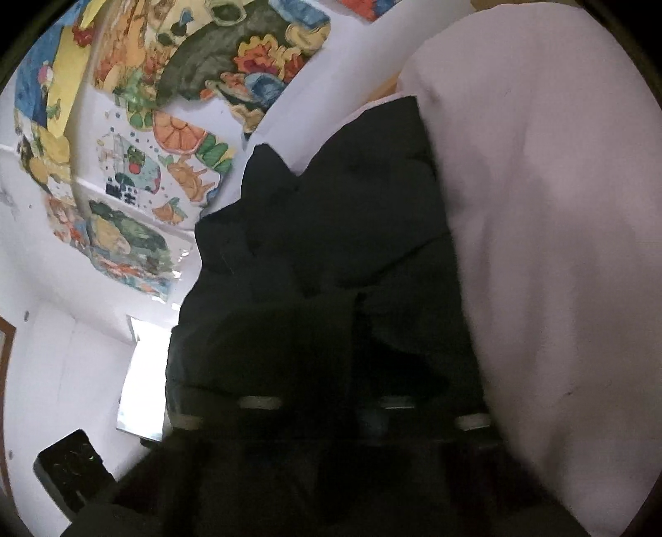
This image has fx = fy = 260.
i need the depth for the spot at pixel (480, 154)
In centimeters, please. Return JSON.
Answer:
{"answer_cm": 10.5}
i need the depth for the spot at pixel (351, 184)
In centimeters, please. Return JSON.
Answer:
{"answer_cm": 17.1}
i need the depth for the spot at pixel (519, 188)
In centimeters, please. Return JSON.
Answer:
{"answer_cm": 8.5}
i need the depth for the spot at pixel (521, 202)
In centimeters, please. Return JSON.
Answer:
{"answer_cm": 8.4}
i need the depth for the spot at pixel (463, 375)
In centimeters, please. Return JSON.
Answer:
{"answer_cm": 10.5}
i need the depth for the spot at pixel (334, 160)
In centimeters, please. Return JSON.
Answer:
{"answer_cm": 18.9}
